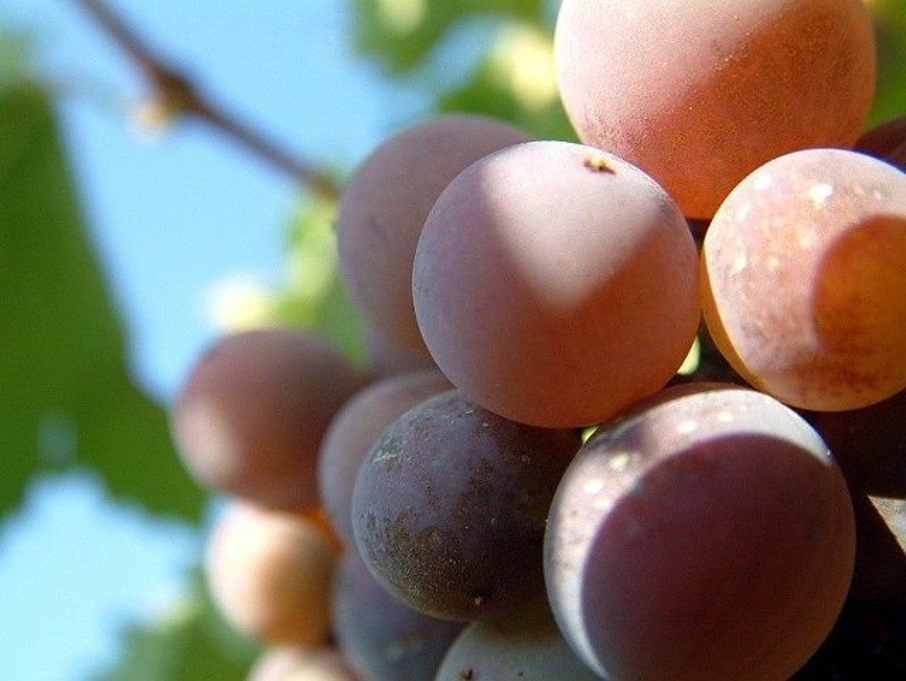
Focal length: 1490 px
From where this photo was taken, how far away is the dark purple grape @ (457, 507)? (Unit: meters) 0.087 meters.
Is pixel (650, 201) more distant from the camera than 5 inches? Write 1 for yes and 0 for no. 0
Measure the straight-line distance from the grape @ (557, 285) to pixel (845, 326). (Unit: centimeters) 1.6 centimeters.
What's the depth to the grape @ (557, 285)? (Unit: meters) 0.082 meters.
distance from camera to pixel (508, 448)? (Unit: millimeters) 89 millimeters.
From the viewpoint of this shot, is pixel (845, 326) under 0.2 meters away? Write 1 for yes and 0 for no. 1
